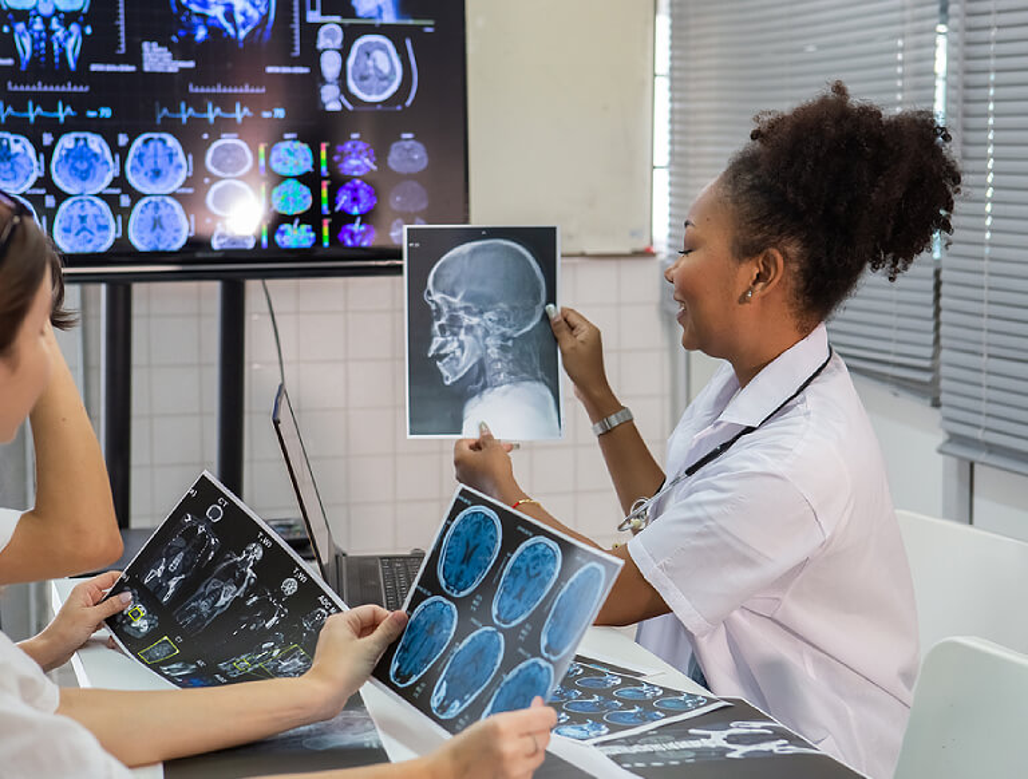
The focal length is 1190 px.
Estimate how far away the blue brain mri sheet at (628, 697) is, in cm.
145.8
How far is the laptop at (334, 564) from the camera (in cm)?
201.2
